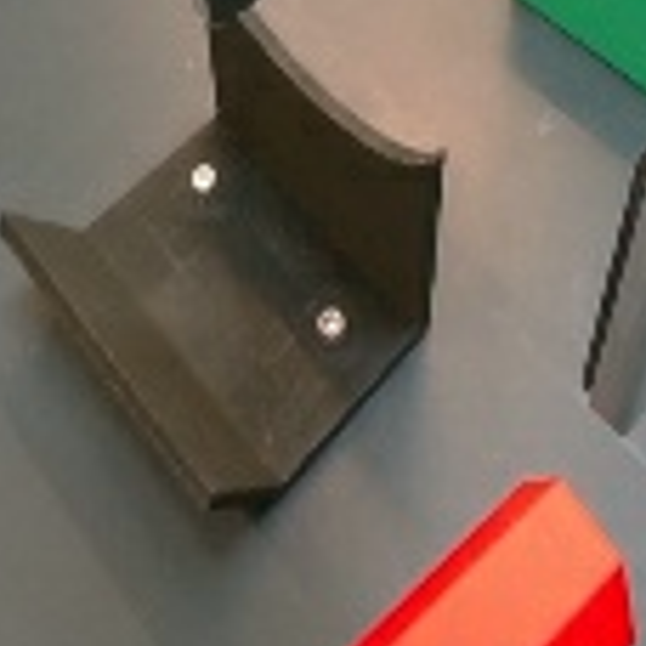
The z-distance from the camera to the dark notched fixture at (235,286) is 13.6 inches.
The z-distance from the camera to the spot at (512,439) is 12.6 inches.
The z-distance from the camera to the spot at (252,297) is 13.5 inches.
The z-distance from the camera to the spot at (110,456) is 12.7 inches.
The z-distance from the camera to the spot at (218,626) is 11.6 inches.
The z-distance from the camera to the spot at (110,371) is 11.6 inches.
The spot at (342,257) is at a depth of 13.7 inches.
